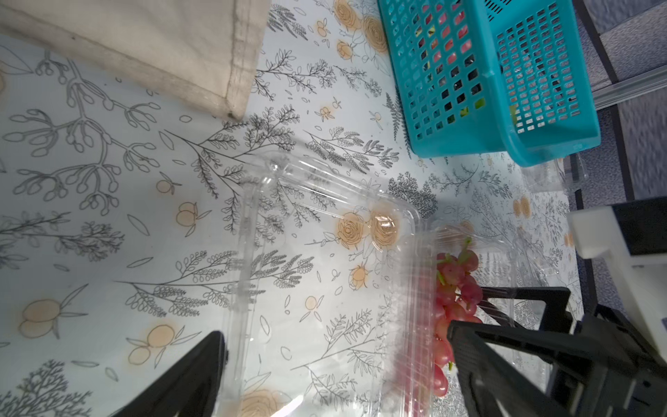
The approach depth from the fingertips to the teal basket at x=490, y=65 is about 11.7 centimeters.
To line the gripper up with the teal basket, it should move 10.2 centimeters to the right and 9.6 centimeters up.
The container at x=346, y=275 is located 10.2 centimeters from the end effector's fingertips.
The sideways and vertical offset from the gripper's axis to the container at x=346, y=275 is 0.8 centimeters to the right and 4.9 centimeters down.
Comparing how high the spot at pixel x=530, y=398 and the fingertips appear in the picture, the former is lower.
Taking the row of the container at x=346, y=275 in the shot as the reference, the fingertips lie below it.
